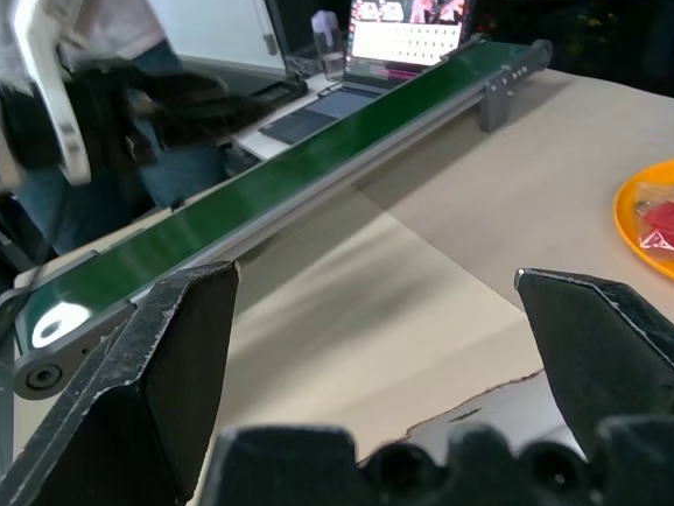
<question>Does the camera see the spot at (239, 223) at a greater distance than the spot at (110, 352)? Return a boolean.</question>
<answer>true</answer>
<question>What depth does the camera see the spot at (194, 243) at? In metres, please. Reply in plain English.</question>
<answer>The spot at (194, 243) sits about 0.415 m away.</answer>
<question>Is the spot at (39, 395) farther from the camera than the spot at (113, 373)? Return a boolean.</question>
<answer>true</answer>
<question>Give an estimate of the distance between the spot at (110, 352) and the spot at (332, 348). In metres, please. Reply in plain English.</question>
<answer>Best guess: 0.320 m.</answer>
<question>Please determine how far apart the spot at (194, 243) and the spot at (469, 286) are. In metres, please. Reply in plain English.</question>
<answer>0.244 m or so.</answer>
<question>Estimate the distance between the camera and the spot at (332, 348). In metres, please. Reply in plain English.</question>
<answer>Estimated at 0.377 m.</answer>
